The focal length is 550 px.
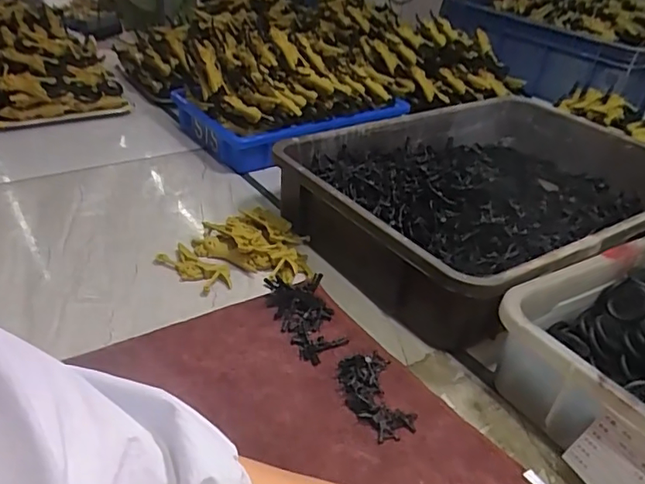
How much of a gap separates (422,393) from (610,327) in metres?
0.190

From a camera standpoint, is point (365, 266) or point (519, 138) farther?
point (519, 138)

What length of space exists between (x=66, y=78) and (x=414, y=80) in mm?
633

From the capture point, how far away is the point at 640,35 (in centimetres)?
117.6

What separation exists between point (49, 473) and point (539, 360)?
1.314 feet

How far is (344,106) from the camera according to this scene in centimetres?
92.2

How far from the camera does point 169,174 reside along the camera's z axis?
2.792 ft

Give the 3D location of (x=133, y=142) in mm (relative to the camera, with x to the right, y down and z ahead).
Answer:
(-333, -174, 948)

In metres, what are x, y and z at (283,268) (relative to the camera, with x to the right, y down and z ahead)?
(-0.047, 0.031, 0.638)

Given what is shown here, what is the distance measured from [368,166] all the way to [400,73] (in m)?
0.428

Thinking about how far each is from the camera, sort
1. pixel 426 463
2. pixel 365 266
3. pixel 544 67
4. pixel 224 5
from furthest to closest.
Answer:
pixel 224 5
pixel 544 67
pixel 365 266
pixel 426 463

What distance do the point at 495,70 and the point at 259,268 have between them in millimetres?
747

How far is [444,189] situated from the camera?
695 mm

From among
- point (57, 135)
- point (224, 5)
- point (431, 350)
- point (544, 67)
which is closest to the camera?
point (431, 350)

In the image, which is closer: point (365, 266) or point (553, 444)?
point (553, 444)

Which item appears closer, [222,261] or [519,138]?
[222,261]

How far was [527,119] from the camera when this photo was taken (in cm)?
95.2

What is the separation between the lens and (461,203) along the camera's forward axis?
0.685m

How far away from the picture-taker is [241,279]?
2.105ft

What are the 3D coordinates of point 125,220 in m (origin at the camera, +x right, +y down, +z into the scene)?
(-0.262, -0.029, 0.707)

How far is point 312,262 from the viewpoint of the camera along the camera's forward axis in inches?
26.65

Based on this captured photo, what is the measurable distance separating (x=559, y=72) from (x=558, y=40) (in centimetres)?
6.7

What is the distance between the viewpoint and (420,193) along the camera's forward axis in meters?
0.707
